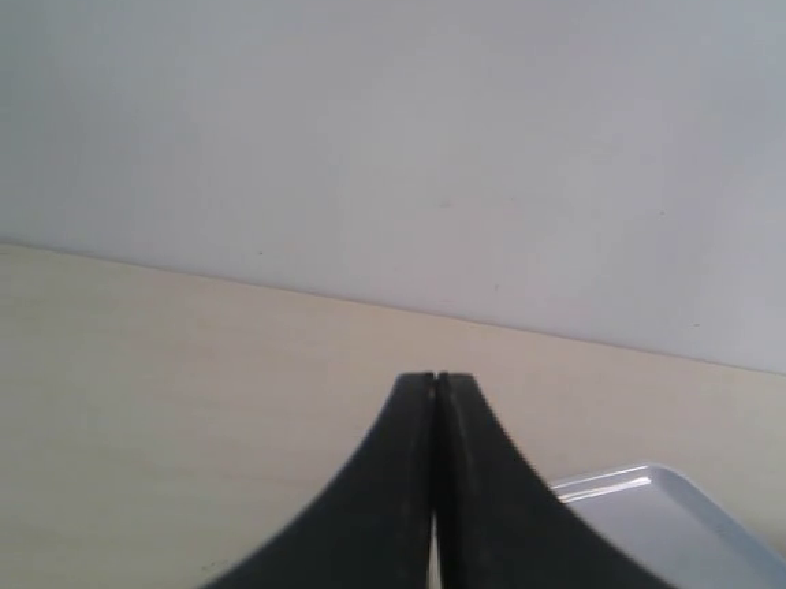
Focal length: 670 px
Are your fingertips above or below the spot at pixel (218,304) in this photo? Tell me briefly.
In the photo, the fingertips are below the spot at pixel (218,304).
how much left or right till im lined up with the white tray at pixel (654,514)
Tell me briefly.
Just about 16.1 centimeters right.
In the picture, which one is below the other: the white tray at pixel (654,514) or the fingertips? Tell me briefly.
In the picture, the white tray at pixel (654,514) is below the fingertips.
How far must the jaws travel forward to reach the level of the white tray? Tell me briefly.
30.1 centimeters from the fingertips.
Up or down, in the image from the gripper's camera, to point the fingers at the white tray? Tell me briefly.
Nudge it down.
